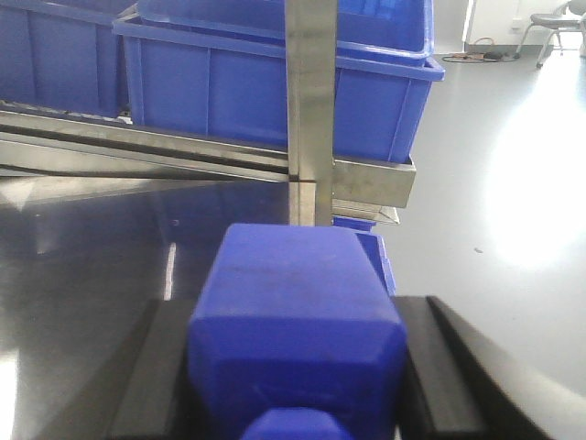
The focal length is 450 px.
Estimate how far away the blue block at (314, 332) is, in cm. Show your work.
Real span ≈ 3.9 cm
Opposite edges: (189, 332), (405, 332)
Apparent span = 405 − 189 = 216 px
Depth = focal length × real span / apparent span = 450 × 3.9 / 216 = 8.1 cm
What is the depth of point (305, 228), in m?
0.125
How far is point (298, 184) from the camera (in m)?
0.652
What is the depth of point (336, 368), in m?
0.076
